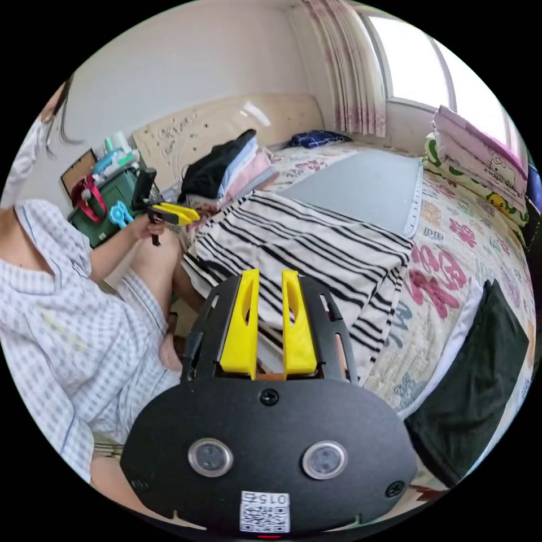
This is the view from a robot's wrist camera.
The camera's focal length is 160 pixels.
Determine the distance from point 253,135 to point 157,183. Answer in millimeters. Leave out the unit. 842
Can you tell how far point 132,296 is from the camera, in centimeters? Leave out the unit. 36.3
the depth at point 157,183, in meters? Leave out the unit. 0.867
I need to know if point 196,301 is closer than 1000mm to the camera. yes
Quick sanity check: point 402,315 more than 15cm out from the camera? yes
